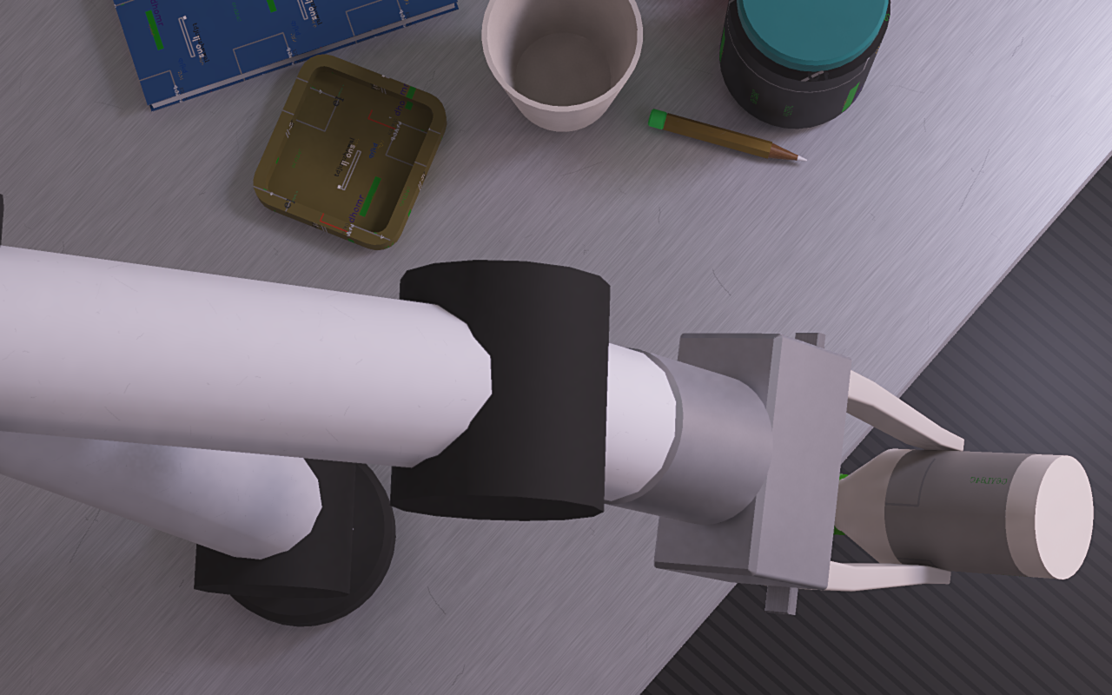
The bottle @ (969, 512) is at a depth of 110cm.
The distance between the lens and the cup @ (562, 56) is 140cm.
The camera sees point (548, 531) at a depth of 135cm.
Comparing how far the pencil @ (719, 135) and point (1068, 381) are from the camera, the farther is point (1068, 381).
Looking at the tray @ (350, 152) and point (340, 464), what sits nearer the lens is point (340, 464).
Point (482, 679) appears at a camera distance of 134cm.
